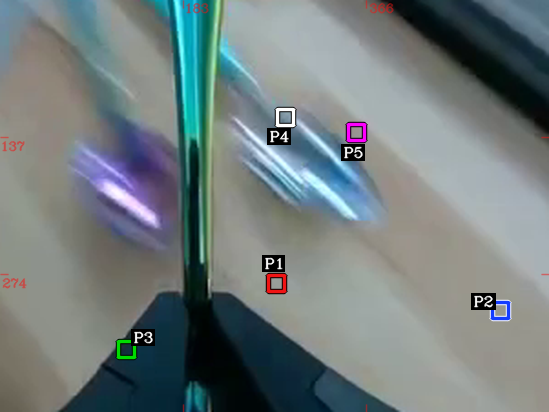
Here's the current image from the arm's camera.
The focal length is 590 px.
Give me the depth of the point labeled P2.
About 23.6 cm.
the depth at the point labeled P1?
About 23.3 cm.
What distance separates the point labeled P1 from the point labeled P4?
About 7.6 cm.
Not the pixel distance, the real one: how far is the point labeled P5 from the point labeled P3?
About 20.1 cm.
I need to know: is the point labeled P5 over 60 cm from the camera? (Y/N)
N.
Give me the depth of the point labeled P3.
About 7.9 cm.
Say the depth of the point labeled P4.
About 26.7 cm.
